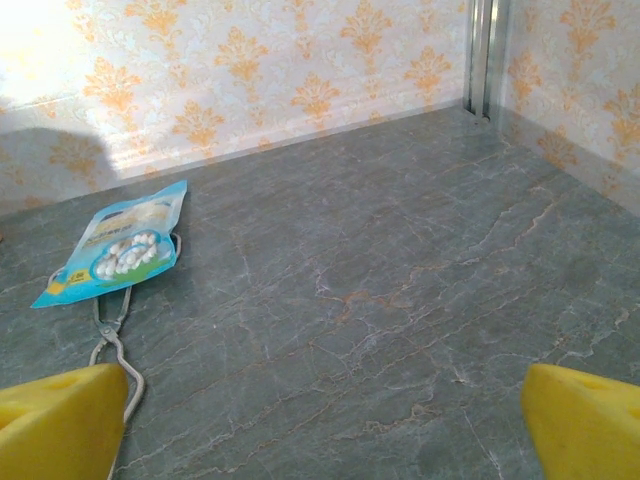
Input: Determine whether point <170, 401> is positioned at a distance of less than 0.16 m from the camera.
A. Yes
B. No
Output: B
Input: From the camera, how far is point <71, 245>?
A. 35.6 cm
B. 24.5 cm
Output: A
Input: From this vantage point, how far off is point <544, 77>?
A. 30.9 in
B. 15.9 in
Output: B
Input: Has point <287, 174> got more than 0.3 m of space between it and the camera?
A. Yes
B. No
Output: A
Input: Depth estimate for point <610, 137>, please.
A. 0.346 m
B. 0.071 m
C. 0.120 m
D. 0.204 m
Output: A
